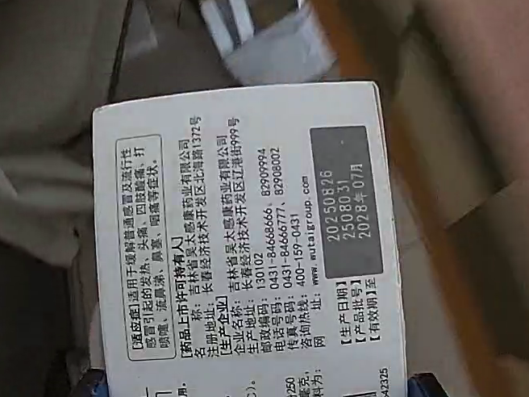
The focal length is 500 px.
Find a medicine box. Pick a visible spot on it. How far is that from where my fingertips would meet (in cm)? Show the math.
Where the fingertips would meet: at (257, 384), depth ~ 12.9 cm
Medicine box: at (255, 364), depth ~ 10.8 cm
Ahead = object depth - fingertip depth = 10.8 - 12.9 = -2.1 cm
Right of the fingertips ~ -0.1 cm
Down from the fingertips ~ -1.1 cm
Straight-line distance = sqrt(ahead**2 + right**2 + down**2) = sqrt((-2.1)**2 + (-0.1)**2 + (-1.1)**2) = 2.4 cm
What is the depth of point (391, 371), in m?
0.11
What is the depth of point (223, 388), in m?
0.11
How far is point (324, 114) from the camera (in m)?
0.11
